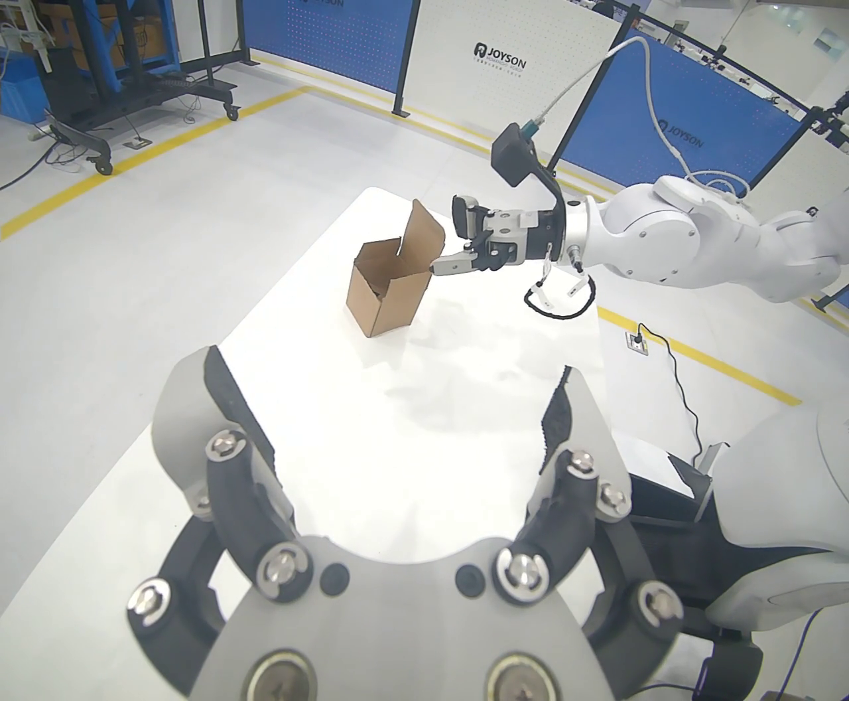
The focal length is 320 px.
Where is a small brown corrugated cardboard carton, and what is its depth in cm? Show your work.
Position in the image: (385, 263)
Opposite edges: (359, 254), (428, 284)
Apparent size = sqrt((428 - 359)**2 + (284 - 254)**2) = 75 px
Actual size ~ 10.6 cm
Distance = focal length * actual size / apparent size = 320 * 10.6 / 75 = 45.2 cm
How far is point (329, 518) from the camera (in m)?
0.335
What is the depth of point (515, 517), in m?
0.388
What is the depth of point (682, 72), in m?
1.955
